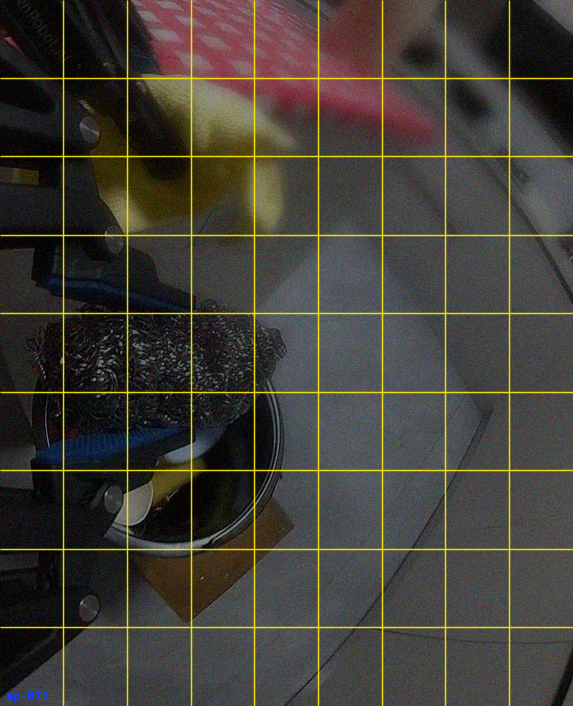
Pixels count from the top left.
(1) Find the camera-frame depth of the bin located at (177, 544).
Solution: I'd estimate 274mm.
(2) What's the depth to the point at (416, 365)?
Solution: Roughly 1691mm.
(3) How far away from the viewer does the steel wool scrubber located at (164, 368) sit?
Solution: Its depth is about 95mm.
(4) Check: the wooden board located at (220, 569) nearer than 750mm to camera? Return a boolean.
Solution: true
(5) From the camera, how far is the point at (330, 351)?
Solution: That's 1426mm.
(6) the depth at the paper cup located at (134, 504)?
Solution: Depth: 366mm.
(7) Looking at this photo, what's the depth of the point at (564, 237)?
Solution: The depth is 1474mm.
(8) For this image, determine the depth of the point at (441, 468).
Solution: I'd estimate 1504mm.
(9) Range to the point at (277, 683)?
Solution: Approximately 779mm.
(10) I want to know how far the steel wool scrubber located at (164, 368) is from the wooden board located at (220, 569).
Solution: 518mm or so.
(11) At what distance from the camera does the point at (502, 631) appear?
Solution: I'd say 578mm.
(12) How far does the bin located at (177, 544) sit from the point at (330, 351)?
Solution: 1193mm
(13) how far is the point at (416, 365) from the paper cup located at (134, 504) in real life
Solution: About 1545mm, straight-line.
